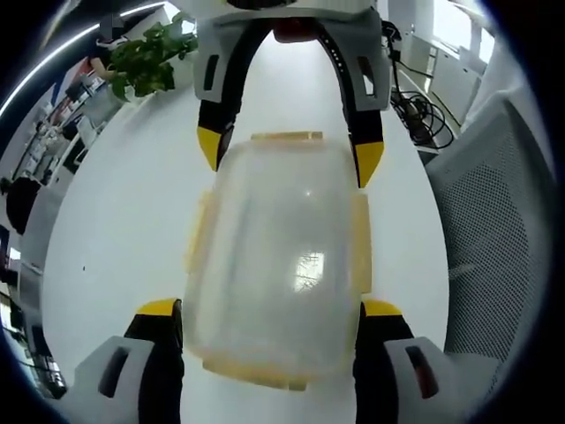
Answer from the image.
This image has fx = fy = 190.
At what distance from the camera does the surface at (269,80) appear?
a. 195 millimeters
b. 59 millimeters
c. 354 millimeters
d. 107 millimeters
c.

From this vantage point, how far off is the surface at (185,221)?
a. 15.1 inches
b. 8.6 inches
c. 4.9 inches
b.

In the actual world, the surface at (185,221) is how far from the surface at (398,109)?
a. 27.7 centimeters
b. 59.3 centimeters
b.

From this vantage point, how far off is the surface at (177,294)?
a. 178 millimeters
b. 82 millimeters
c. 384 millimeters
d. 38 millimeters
a.

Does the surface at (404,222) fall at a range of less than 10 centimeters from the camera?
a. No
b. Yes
a.

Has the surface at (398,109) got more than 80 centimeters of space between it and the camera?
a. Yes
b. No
b.

